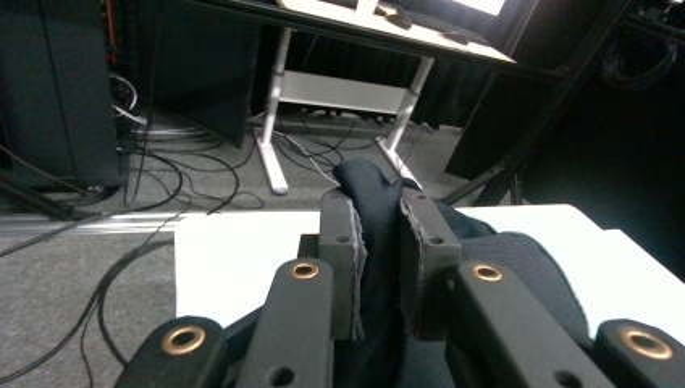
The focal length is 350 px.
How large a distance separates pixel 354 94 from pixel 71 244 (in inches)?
53.18

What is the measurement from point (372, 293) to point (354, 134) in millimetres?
2107

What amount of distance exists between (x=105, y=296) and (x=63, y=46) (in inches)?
27.06

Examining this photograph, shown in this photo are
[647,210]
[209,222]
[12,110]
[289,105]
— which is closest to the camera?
[209,222]

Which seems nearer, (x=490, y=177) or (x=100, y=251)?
(x=100, y=251)

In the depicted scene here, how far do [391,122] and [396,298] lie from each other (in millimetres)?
2409

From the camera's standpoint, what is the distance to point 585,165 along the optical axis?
55.98 inches

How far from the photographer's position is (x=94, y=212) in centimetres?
118.3

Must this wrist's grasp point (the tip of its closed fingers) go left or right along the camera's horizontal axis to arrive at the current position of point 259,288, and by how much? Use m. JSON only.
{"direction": "left", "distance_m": 0.096}

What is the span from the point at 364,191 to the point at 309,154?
1.77 meters

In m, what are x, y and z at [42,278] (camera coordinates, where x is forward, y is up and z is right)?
(0.975, -0.237, -0.841)

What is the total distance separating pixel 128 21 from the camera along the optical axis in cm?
127.6

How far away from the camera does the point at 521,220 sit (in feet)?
2.15

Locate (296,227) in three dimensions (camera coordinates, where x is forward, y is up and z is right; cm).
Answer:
(47.2, -4.4, -6.2)

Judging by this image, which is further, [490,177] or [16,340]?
[490,177]

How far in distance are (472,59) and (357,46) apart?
26.97 inches

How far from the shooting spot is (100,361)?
869 millimetres

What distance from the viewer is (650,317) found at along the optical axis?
510 mm

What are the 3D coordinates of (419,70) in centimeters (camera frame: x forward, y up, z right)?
(183.3, 64.9, 40.0)

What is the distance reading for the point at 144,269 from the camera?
1.09 metres

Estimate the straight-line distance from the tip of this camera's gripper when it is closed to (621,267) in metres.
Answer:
0.68

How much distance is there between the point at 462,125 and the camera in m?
2.70

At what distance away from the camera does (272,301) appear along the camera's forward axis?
61 mm

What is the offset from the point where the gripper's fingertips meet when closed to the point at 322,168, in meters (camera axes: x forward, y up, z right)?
(1.676, 0.137, -0.114)

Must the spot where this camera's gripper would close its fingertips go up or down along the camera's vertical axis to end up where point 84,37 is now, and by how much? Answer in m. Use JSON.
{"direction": "up", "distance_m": 0.420}

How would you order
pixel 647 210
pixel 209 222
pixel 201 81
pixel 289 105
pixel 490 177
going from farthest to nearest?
pixel 289 105 > pixel 490 177 > pixel 201 81 > pixel 647 210 > pixel 209 222

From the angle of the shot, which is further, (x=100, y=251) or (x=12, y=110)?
(x=100, y=251)
